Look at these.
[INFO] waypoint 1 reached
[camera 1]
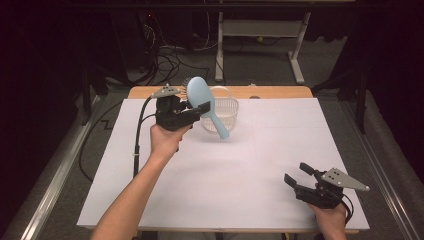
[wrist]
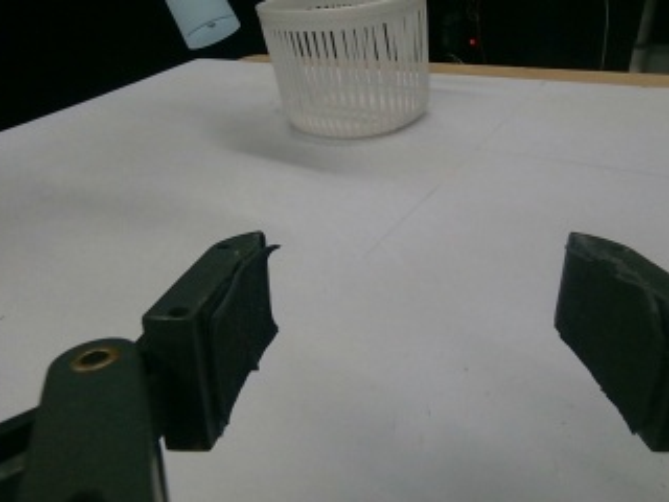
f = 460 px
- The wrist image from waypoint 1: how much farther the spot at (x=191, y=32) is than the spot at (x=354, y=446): 99 mm
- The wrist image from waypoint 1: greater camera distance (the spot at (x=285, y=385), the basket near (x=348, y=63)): the basket near (x=348, y=63)
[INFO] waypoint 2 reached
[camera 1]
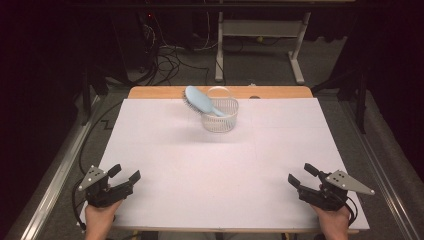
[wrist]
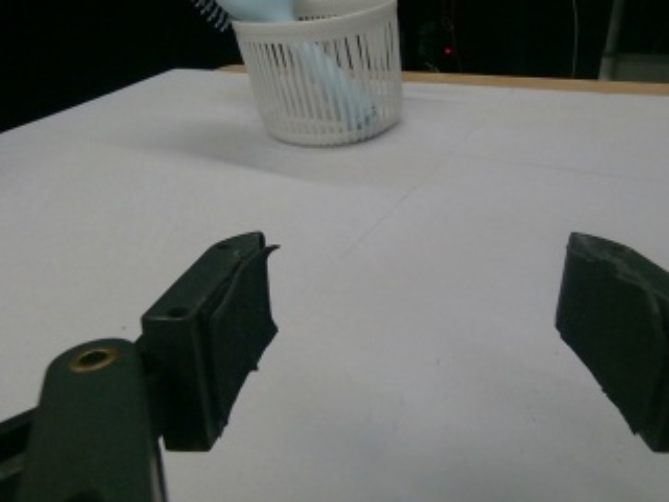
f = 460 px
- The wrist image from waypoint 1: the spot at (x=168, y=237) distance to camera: 282 mm
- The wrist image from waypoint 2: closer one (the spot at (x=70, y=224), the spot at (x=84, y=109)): the spot at (x=70, y=224)
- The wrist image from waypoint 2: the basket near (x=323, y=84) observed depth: 326 mm
